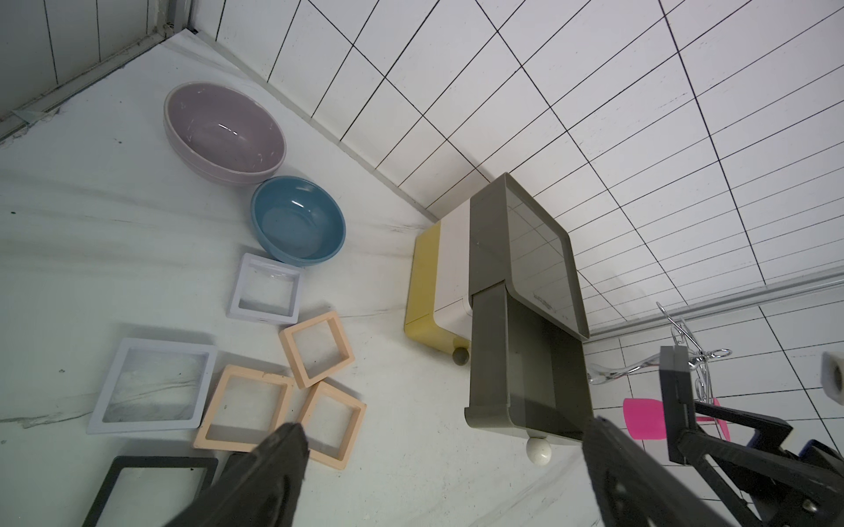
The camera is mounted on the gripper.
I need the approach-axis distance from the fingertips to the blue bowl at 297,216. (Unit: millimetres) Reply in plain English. Roughly 340 mm.
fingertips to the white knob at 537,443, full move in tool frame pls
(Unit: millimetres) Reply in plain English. The hand-frame displacement from the fingertips to the white knob at 537,443 is 123 mm to the right, 250 mm down and 162 mm forward.
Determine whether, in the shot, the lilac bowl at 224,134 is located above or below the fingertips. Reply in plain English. In the shot, the lilac bowl at 224,134 is above the fingertips.
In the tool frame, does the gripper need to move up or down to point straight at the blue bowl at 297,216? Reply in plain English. In the end effector's frame, pointing straight at the blue bowl at 297,216 requires the gripper to move down.
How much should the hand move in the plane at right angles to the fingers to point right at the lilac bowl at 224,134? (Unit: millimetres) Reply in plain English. Move 274 mm to the left and 56 mm up to align with the lilac bowl at 224,134.
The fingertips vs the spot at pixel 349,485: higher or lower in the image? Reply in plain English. In the image, the fingertips appear higher than the spot at pixel 349,485.
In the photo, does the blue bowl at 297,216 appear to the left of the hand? yes
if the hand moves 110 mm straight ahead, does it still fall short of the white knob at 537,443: yes
